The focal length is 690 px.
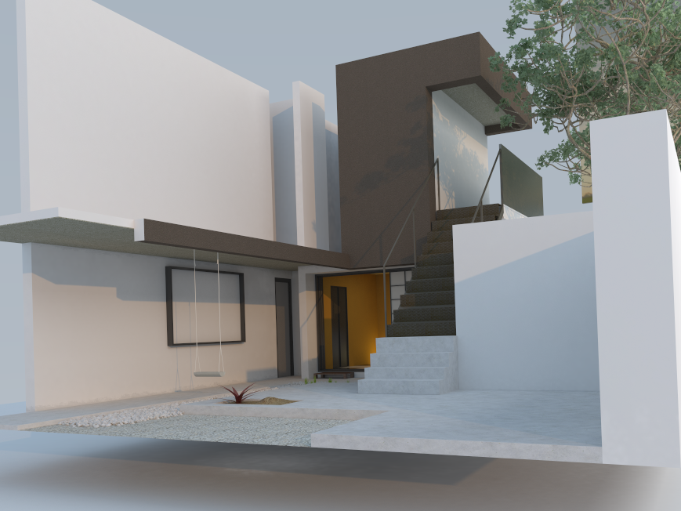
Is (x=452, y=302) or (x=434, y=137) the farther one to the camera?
(x=434, y=137)

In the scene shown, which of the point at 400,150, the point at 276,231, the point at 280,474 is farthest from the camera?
the point at 276,231

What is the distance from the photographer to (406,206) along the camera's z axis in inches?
480

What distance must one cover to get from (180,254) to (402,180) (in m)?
4.04

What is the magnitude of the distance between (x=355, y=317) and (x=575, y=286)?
7.08 m

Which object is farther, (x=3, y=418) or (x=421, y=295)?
(x=421, y=295)

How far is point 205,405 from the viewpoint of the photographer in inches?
326

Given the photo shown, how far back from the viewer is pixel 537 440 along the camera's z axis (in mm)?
4931

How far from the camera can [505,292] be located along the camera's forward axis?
9064 mm

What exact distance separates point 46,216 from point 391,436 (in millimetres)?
4443

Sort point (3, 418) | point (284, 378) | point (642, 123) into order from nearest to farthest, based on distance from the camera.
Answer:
point (642, 123)
point (3, 418)
point (284, 378)

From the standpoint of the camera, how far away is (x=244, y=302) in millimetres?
12831

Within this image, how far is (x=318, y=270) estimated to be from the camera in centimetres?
1331

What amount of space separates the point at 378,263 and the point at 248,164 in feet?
10.8

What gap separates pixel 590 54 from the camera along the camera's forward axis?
9.48 meters

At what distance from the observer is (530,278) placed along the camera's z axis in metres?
8.93

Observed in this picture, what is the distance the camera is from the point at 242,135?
13.4 metres

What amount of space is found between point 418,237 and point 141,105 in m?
4.96

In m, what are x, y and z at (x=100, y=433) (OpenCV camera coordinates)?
(-2.45, 1.81, 7.00)

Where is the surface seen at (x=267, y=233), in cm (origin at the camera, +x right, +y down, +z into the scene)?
(-145, -42, 1390)

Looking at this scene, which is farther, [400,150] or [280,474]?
[400,150]

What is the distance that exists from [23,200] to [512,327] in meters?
6.60

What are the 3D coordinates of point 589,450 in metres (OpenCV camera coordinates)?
(1.72, 1.34, 4.63)
